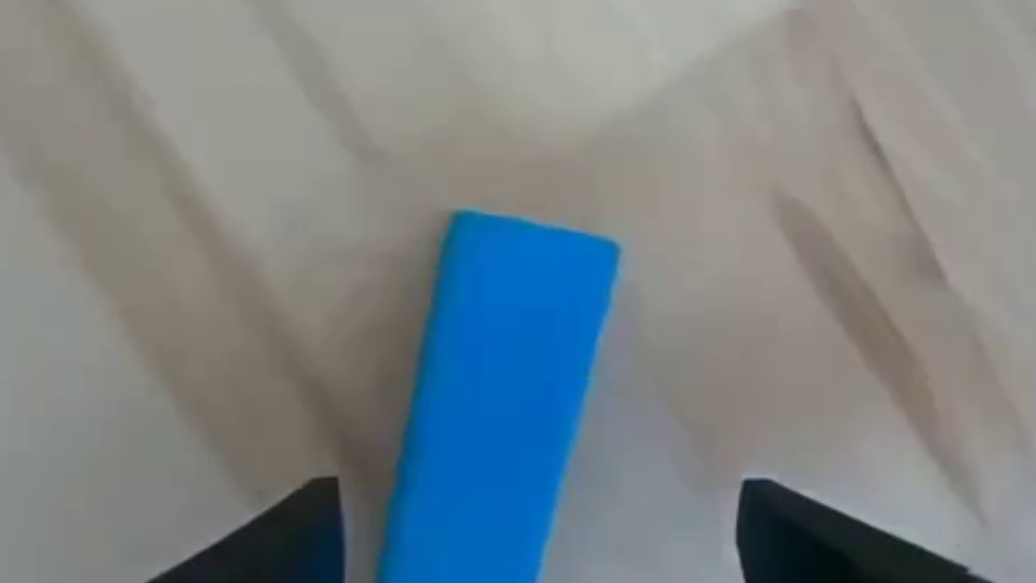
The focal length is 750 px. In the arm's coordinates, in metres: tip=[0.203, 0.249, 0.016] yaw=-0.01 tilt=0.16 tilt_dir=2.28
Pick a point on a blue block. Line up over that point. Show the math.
Blue block: at (497, 444)
Spot straight below the gripper: (555, 513)
Offset right in the picture ≈ -0.008 m
Offset up in the picture ≈ 0.012 m
Picture right, in the arm's axes = (cos(yaw), sin(yaw)) = (cos(-0.01), sin(-0.01)) = (1.000, -0.010)
Picture up, in the arm's axes = (-sin(yaw), cos(yaw)) = (0.010, 1.000)
Move = offset right × picture right + offset up × picture up = -0.008 × (1.000, -0.010) + 0.012 × (0.010, 1.000) = (-0.008, 0.012) m
Target = tip + move = (0.203, 0.249) + (-0.008, 0.012) = (0.195, 0.261) m
Length of the move = √((-0.008)² + 0.012²) = 0.014 m
Lined up already (within 0.02 m)? 0.014 < 0.02, so yes
